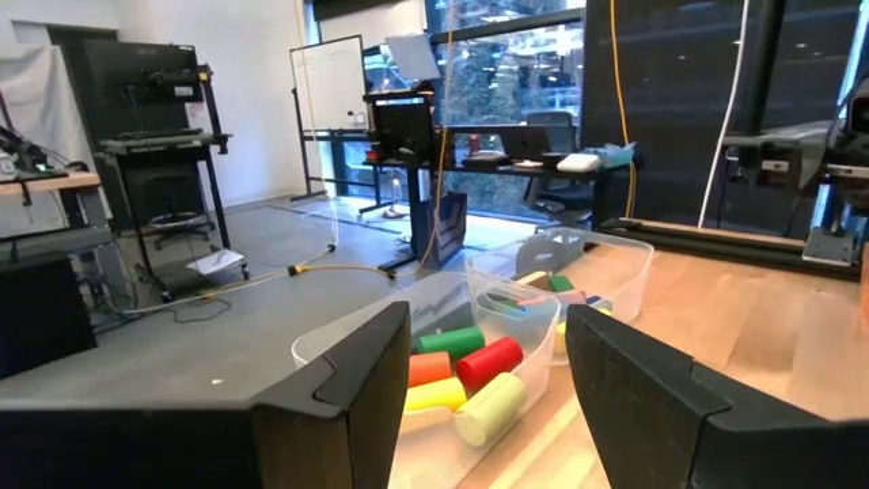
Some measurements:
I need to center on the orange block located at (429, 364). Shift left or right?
From what I can see, left.
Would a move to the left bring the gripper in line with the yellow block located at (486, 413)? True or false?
false
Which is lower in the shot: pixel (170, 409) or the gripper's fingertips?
Pixel (170, 409) is lower in the shot.
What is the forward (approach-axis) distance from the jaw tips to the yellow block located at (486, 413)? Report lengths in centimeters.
Around 16.5 cm to go.
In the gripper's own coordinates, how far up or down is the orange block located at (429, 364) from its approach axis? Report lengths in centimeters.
For the arm to point straight at the orange block located at (429, 364), its up/down shift in the gripper frame is 16.7 cm down.
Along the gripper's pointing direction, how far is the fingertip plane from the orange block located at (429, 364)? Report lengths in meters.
Around 0.225 m forward.
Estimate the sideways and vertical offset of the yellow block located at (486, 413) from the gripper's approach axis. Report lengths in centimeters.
Move the gripper 2.5 cm right and 16.8 cm down.
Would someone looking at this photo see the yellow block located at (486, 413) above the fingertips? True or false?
False.
